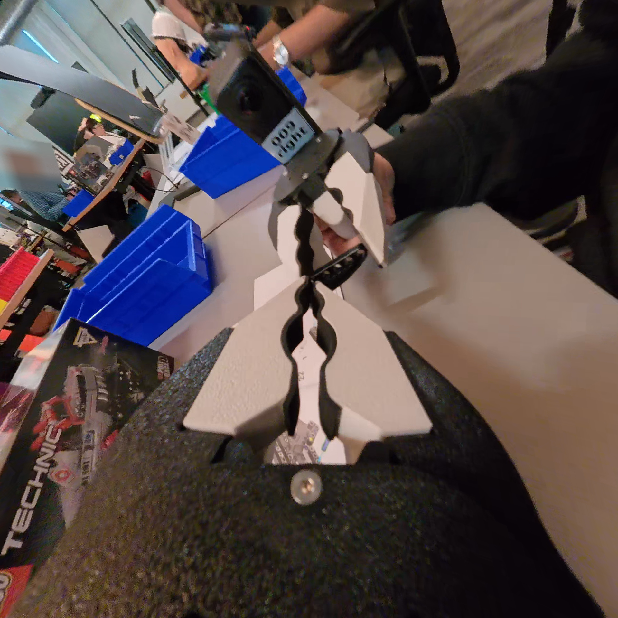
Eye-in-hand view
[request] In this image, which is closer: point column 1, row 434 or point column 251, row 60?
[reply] point column 251, row 60
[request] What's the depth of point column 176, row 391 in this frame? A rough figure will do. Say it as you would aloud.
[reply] seven centimetres
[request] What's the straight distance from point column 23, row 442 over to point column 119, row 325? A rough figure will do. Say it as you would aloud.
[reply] twenty-three centimetres
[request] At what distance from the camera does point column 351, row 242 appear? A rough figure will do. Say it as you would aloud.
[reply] twenty-four centimetres
